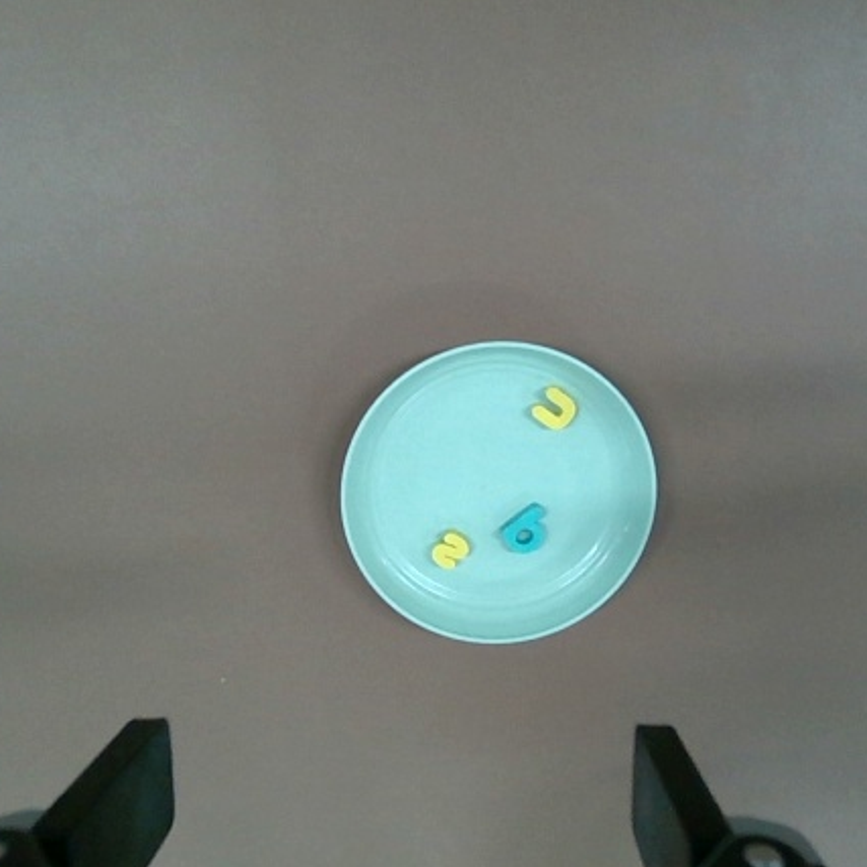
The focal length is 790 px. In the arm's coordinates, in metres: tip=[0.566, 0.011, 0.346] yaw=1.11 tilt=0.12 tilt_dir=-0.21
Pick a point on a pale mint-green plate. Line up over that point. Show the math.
Pale mint-green plate: pixel (449, 453)
Where the gripper would land: (421, 424)
Error right in the image ≈ 0.018 m
Error up in the image ≈ -0.020 m
Image right, in the arm's axes = (cos(yaw), sin(yaw)) = (cos(1.11), sin(1.11)) = (0.445, 0.896)
Image up, in the arm's axes = (-sin(yaw), cos(yaw)) = (-0.896, 0.445)
Move = error right × image right + error up × image up = 0.018 × (0.445, 0.896) + (-0.020) × (-0.896, 0.445) = (0.026, 0.007) m
Target = tip + move = (0.566, 0.011) + (0.026, 0.007) = (0.592, 0.018) m
Distance to move = √(0.026² + 0.007²) = 0.027 m
Already lined up (within 0.02 m)? 0.027 ≥ 0.02, so no
